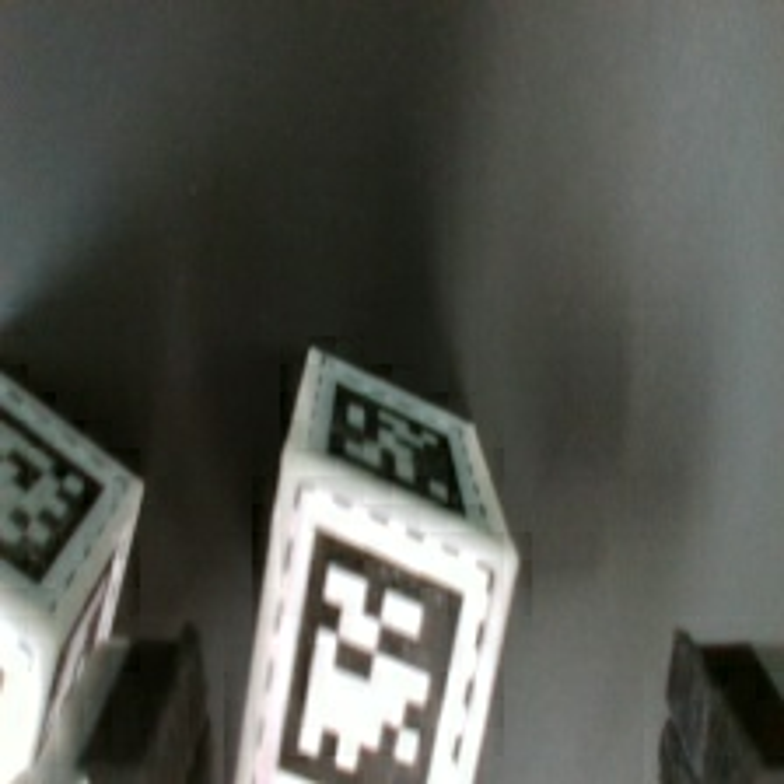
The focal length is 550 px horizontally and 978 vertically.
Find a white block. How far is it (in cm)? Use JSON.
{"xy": [390, 575], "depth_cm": 7.0}
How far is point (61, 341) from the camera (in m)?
0.093
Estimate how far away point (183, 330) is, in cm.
9.4
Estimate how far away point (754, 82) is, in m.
0.094
